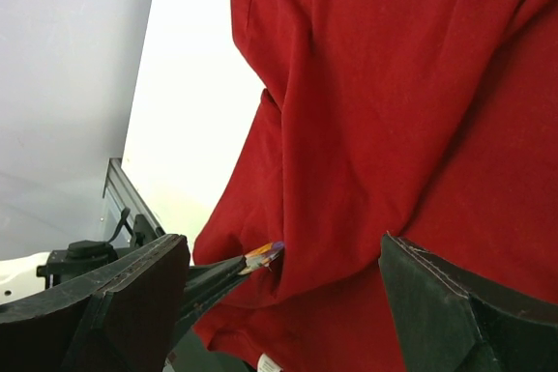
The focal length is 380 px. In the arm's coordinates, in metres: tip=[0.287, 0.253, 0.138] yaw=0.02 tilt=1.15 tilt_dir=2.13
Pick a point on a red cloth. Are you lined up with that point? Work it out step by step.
Red cloth: at (427, 114)
Spot straight below the gripper: (441, 213)
Offset right in the image ~ -0.006 m
Offset up in the image ~ 0.063 m
Image right, in the arm's axes = (cos(yaw), sin(yaw)) = (cos(0.02), sin(0.02)) = (1.000, 0.020)
Image up, in the arm's axes = (-sin(yaw), cos(yaw)) = (-0.020, 1.000)
Move = offset right * image right + offset up * image up = -0.006 * (1.000, 0.020) + 0.063 * (-0.020, 1.000) = (-0.007, 0.063) m
Goal = tip + move = (0.287, 0.253) + (-0.007, 0.063) = (0.280, 0.316) m
Distance to move = sqrt((-0.007)**2 + 0.063**2) = 0.063 m
Lined up (within 0.02 m)? 0.063 >= 0.02, so no
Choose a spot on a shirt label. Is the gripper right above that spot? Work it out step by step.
Shirt label: at (269, 370)
Spot straight below the gripper: (441, 213)
Offset right in the image ~ -0.163 m
Offset up in the image ~ -0.154 m
Image right, in the arm's axes = (cos(yaw), sin(yaw)) = (cos(0.02), sin(0.02)) = (1.000, 0.020)
Image up, in the arm's axes = (-sin(yaw), cos(yaw)) = (-0.020, 1.000)
Move = offset right * image right + offset up * image up = -0.163 * (1.000, 0.020) + (-0.154) * (-0.020, 1.000) = (-0.160, -0.157) m
Goal = tip + move = (0.287, 0.253) + (-0.160, -0.157) = (0.127, 0.096) m
Distance to move = sqrt((-0.160)**2 + (-0.157)**2) = 0.224 m
Lined up (within 0.02 m)? 0.224 >= 0.02, so no
